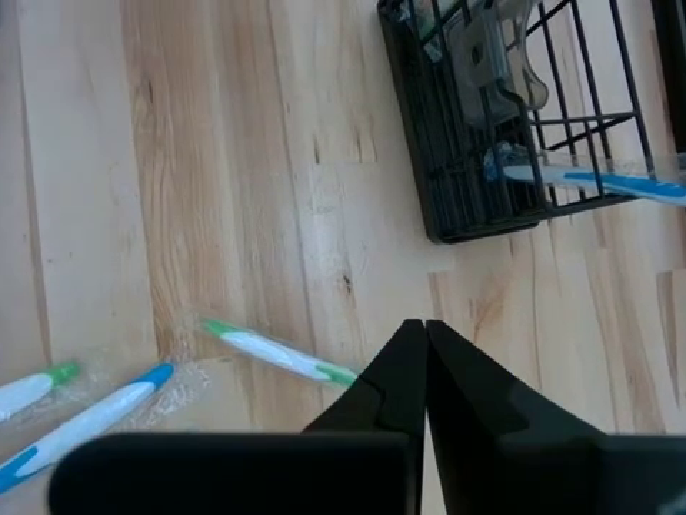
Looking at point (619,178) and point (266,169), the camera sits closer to point (619,178).
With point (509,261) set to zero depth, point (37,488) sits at -89 millimetres.
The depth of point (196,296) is 244 millimetres.
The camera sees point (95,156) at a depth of 237 millimetres.
